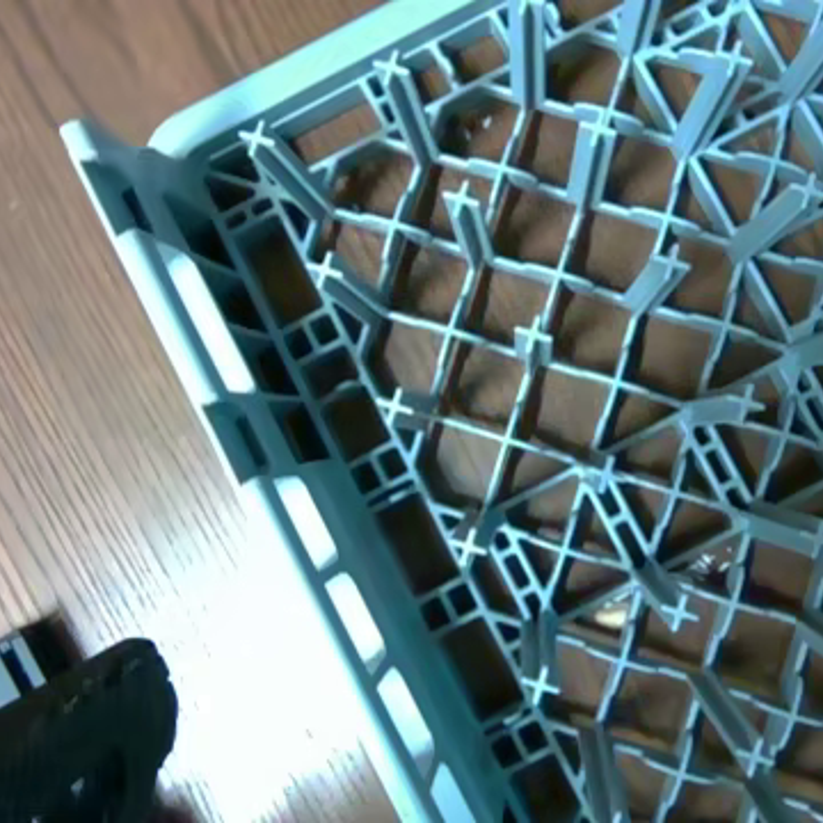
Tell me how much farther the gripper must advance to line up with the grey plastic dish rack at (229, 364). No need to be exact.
18 cm.
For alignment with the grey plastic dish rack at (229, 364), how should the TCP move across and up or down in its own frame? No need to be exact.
Left: 10 cm, then down: 3 cm.
